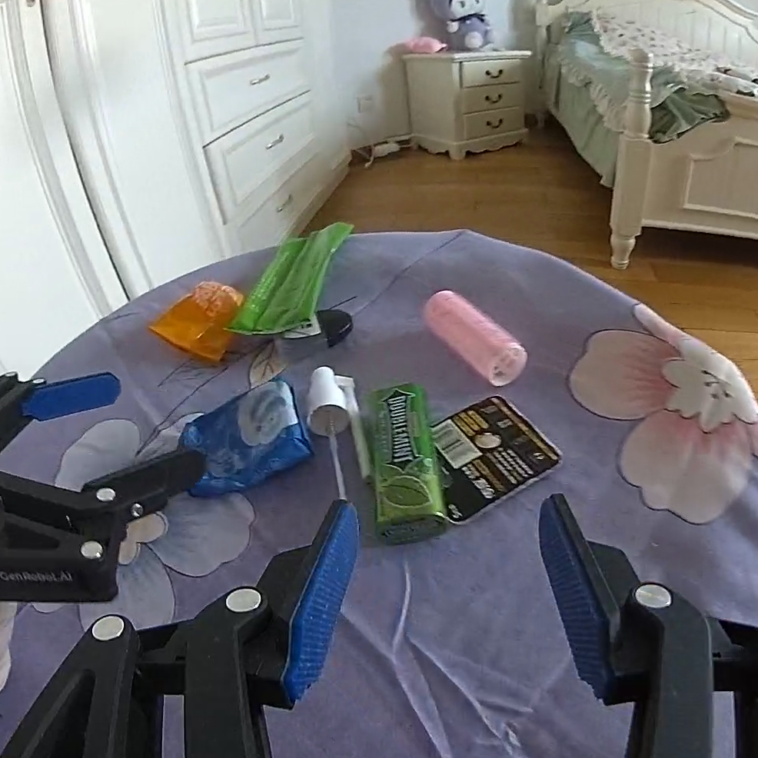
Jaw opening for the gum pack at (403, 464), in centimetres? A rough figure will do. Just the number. 3
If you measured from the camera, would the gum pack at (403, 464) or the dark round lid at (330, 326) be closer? gum pack
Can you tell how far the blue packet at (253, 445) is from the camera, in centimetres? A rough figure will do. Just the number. 22
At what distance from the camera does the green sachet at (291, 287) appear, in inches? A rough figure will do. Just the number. 13
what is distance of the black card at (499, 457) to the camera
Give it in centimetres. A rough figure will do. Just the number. 22
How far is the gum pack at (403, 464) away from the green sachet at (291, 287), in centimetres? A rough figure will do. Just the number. 18
